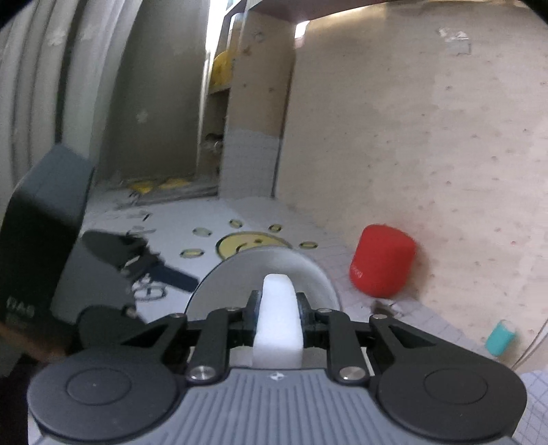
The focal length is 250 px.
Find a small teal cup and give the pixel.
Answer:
[501,337]

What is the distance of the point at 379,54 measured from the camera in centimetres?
29.1

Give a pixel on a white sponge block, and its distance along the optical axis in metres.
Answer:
(278, 307), 0.095 metres

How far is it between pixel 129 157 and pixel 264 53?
0.443m

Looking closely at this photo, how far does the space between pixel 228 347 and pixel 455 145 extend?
0.311 metres

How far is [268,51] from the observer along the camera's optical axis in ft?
1.493

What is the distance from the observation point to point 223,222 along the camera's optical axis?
1.454 feet

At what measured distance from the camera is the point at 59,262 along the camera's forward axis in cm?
6.6

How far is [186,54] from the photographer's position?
538 millimetres

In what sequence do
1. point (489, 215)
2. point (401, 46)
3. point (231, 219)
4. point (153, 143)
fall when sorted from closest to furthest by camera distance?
point (489, 215) < point (401, 46) < point (231, 219) < point (153, 143)

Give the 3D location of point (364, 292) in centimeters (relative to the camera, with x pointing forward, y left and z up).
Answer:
(30.4, -11.6, -7.3)

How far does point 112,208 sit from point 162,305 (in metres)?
0.319

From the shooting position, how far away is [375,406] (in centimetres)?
3.9

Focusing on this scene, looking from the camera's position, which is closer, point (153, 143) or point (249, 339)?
point (249, 339)

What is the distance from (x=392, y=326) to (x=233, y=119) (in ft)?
1.716

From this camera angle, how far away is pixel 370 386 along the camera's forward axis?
0.154 feet

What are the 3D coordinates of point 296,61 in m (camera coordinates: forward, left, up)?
(0.483, -0.054, 0.407)

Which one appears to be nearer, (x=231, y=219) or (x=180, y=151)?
(x=231, y=219)

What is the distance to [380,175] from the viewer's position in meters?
0.341
